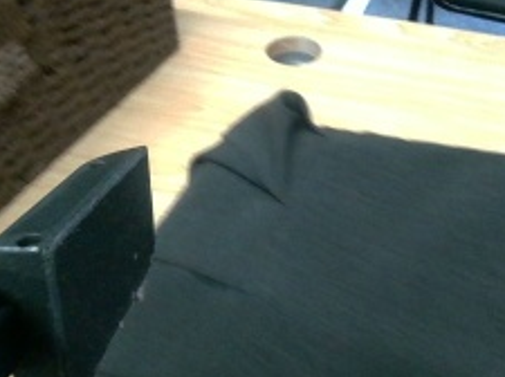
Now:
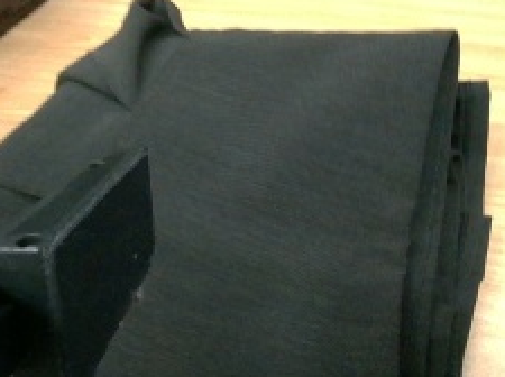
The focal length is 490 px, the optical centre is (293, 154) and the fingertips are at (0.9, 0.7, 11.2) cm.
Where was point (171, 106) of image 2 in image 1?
[318, 202]
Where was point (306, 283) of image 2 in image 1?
out of view
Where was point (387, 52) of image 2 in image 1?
out of view
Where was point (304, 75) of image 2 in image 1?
[437, 186]
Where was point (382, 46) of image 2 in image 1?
out of view
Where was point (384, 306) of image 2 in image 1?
out of view
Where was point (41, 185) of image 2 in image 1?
[213, 267]
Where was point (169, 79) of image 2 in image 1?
[313, 176]
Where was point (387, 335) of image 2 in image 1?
out of view
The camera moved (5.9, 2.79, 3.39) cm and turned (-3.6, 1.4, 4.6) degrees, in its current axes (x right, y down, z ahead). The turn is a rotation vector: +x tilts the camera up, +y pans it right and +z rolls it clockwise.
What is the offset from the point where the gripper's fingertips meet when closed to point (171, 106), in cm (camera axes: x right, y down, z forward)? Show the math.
Match in image 1: (318, 202)
Lens distortion: small
Without the rotation = (318, 202) rotated by (3.6, -1.4, -4.6) degrees = (308, 169)
Shift in x = 308 - 171 = 137 px
Pixels from centre = 308 - 293 = 15 px
Depth = (focal length * move right - pixels from centre * move ahead) / shift = (490 * 5.9 - 15 * 3.39) / 137 = (2891 - 50.85) / 137 = 2840.15 / 137 = 20.7 cm
Right of the camera = (x - centre x) * depth / focal length = (171 - 293) * 20.7 / 490 = -5.2 cm
Down from the camera = (y - centre y) * depth / focal length = (106 - 154) * 20.7 / 490 = -2.0 cm
From the fingertips = (right, down, depth) - fingertips = (-5.2, -2.0, 20.7) - (0.9, 0.7, 11.2) = (-6.1, -2.7, 9.5) cm
Would the fingertips close on that exact spot? no
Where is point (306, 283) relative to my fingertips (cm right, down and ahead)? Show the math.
Match in image 1: out of view, so can't triangulate
Depth: about 16.2 cm
Right of the camera = (x - centre x) * depth / focal length = (306 - 293) * 16.2 / 490 = 0.4 cm
Down from the camera = (y - centre y) * depth / focal length = (283 - 154) * 16.2 / 490 = 4.3 cm
From the fingertips = (right, down, depth) - fingertips = (0.4, 4.3, 16.2) - (0.9, 0.7, 11.2) = (-0.5, 3.6, 5.0) cm
Would the fingertips close on that exact spot? no
